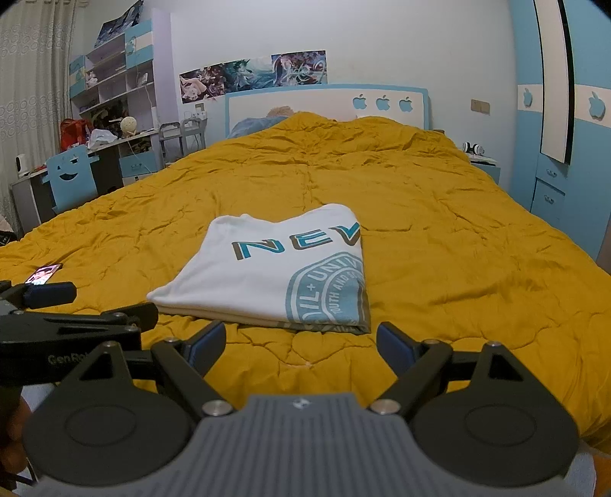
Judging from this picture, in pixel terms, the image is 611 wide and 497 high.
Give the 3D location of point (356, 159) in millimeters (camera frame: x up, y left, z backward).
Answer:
(419, -237, -1170)

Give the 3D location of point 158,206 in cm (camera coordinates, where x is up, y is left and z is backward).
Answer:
(14.8, 42.3, -76.3)

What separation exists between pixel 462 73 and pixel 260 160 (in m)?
1.710

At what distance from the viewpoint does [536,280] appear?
0.308m

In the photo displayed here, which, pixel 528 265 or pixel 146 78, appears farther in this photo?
pixel 146 78

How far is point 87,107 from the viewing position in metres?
2.076

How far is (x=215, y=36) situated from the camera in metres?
1.794

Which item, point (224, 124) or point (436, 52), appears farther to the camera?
point (224, 124)

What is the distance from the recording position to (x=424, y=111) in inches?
68.85

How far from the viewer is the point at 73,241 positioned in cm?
55.5

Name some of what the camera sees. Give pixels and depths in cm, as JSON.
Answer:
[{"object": "folded white T-shirt", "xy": [267, 275], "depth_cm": 33.6}]

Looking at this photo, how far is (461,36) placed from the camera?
1.415 m

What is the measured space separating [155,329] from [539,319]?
43.2 cm

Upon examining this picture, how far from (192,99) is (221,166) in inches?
54.47

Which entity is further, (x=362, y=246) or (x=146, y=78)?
(x=146, y=78)

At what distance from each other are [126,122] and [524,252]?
2.505 m

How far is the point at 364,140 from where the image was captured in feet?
4.765

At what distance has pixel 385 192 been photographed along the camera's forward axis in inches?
29.03
